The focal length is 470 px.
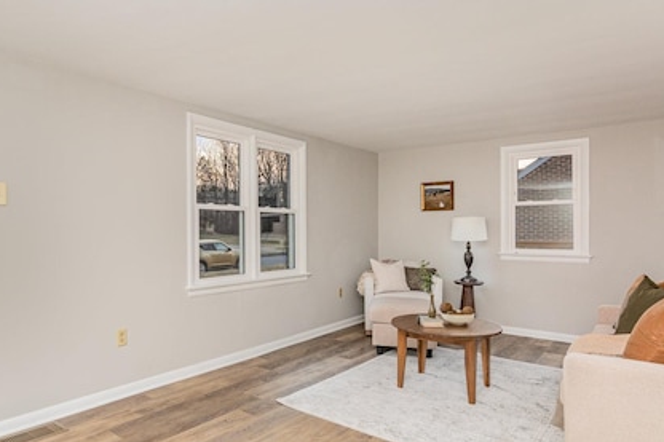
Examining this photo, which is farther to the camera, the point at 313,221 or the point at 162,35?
the point at 313,221

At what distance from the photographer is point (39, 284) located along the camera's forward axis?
8.86 feet

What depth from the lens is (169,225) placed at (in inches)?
140

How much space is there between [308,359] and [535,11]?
311 centimetres

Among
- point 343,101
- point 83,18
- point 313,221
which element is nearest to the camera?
point 83,18

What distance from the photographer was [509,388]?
353cm

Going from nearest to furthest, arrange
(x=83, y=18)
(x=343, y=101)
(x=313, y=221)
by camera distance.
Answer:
1. (x=83, y=18)
2. (x=343, y=101)
3. (x=313, y=221)

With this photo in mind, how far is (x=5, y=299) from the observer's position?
8.32ft

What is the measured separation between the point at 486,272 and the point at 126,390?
409cm

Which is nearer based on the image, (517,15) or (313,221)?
(517,15)

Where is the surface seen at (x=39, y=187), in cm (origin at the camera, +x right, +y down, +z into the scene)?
(-182, -21, 273)

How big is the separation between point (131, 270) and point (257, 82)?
1633mm

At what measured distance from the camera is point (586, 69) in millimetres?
3290

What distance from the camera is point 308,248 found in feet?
16.6

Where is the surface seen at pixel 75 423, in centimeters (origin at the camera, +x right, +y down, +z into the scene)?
(-160, 126, 267)

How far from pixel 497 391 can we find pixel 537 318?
6.92 feet

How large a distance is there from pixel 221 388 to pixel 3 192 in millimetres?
1975

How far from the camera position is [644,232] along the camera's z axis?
4850 mm

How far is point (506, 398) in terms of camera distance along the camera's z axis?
10.9ft

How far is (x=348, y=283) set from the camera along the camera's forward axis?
5732mm

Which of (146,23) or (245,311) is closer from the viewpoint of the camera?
(146,23)

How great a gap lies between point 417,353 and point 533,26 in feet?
8.87

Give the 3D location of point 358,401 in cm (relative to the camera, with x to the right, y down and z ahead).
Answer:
(17, 126, 320)
